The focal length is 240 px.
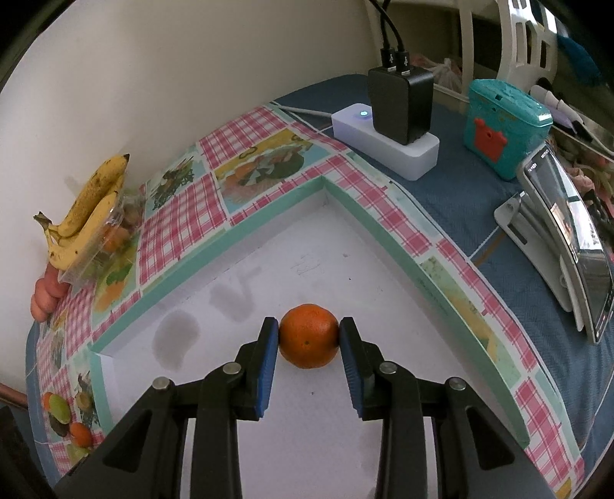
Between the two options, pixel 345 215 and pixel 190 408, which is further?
pixel 345 215

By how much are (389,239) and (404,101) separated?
10.9 centimetres

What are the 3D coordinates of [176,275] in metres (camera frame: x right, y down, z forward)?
(-0.102, 0.010, 0.167)

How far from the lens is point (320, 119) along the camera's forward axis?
26.7 centimetres

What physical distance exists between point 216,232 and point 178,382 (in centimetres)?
13.5

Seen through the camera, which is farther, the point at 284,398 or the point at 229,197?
the point at 229,197

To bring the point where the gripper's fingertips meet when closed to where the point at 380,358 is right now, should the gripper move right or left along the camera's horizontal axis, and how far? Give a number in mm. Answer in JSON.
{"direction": "right", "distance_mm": 28}

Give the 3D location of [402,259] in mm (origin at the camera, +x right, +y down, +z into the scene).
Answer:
(56, -3, 129)

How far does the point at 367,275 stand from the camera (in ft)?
0.50

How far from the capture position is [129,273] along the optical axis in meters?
0.22

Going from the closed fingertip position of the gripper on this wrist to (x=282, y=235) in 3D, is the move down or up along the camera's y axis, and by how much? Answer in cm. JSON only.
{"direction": "up", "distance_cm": 5.9}

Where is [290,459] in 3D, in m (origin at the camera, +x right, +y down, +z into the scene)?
(-0.010, 0.123, 0.109)

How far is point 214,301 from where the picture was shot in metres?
0.17

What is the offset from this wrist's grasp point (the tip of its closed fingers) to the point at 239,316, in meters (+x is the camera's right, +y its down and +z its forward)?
(-0.049, 0.002, 0.034)

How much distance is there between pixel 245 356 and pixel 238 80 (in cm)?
40.9

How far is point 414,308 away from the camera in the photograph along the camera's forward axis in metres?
0.14

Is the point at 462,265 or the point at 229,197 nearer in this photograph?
the point at 462,265

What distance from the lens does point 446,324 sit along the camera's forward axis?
11.4 cm

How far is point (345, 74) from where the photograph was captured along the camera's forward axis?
13.76 inches

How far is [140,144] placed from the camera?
0.949 ft

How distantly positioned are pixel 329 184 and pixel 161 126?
33.3cm

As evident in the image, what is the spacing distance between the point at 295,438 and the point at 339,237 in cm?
14.2

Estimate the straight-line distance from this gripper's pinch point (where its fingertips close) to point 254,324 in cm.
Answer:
4.7

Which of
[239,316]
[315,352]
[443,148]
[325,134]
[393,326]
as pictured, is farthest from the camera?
[325,134]

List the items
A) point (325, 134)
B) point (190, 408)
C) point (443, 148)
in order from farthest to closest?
point (325, 134) > point (443, 148) > point (190, 408)

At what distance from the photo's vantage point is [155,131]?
0.29 metres

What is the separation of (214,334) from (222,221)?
10.3cm
